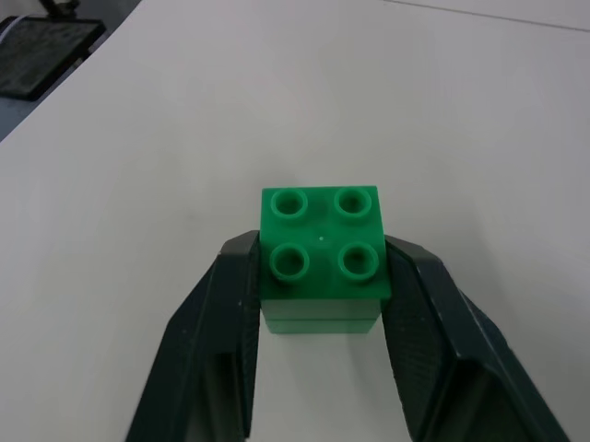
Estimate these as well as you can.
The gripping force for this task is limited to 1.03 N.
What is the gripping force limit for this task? 1.03 N
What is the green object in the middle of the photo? It is a toy building brick.
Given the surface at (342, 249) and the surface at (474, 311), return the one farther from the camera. the surface at (342, 249)
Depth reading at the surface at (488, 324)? 6.4 centimeters
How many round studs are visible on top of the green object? There are four round studs.
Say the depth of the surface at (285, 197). 9.7 centimeters
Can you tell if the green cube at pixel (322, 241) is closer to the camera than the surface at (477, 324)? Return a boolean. false
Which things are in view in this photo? Green toy brick, black gripper fingers, pale surface, dark object in the corner
